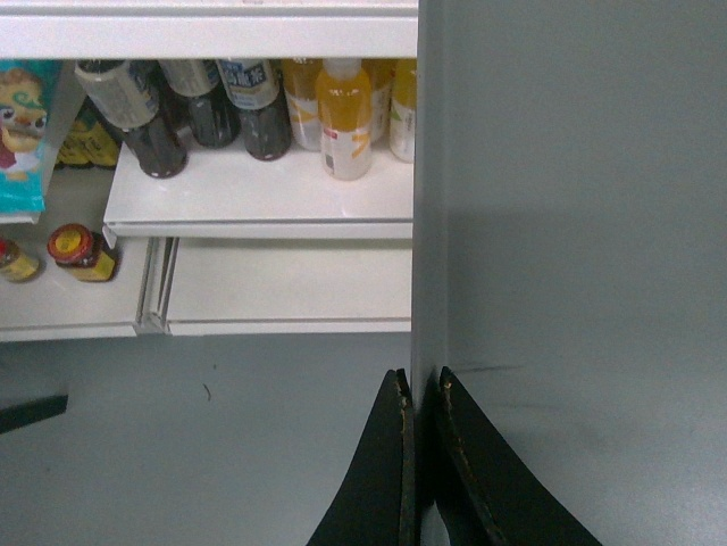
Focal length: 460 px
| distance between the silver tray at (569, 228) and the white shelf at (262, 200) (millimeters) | 557 |
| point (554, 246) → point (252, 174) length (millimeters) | 583 |
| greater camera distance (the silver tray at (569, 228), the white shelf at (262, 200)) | white shelf |
